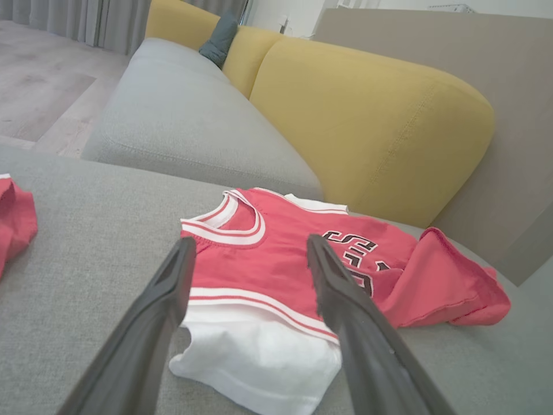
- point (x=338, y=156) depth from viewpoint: 802 mm.
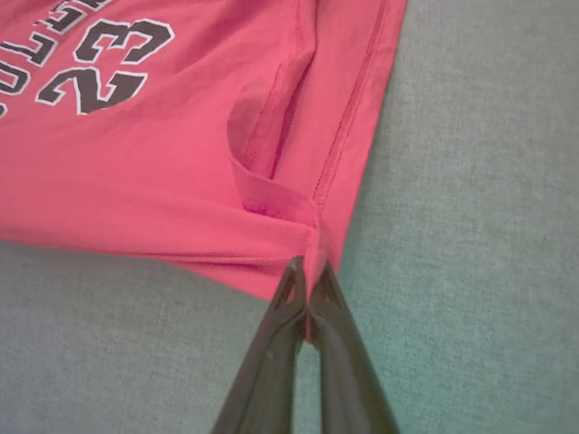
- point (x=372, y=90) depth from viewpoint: 175 mm.
